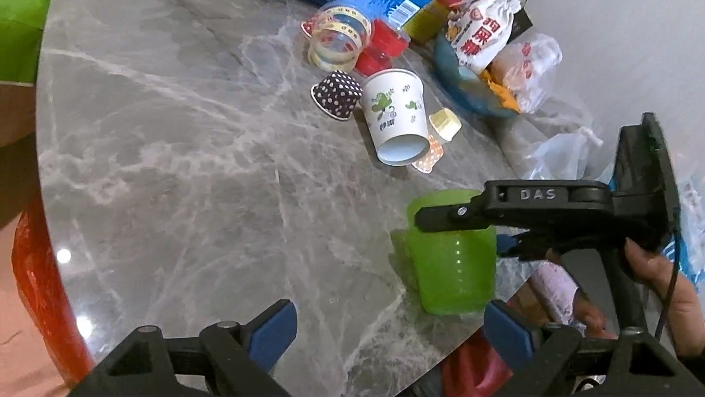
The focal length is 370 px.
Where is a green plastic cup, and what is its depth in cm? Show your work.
Location: (453, 263)
Endpoints: (411, 257), (496, 245)
Apparent size = √((496 - 411)² + (257 - 245)²) = 86 px
Real size ≈ 6.5 cm
Depth = focal length × real size / apparent size = 370 × 6.5 / 86 = 28.0 cm
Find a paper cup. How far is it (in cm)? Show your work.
Location: (393, 106)
Endpoints: (366, 120), (425, 113)
Apparent size = √((425 - 366)² + (120 - 113)²) = 59 px
Real size ≈ 5.8 cm
Depth = focal length × real size / apparent size = 370 × 5.8 / 59 = 36.4 cm
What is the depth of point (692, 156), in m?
0.79
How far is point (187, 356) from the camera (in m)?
0.08
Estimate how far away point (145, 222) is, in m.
0.16
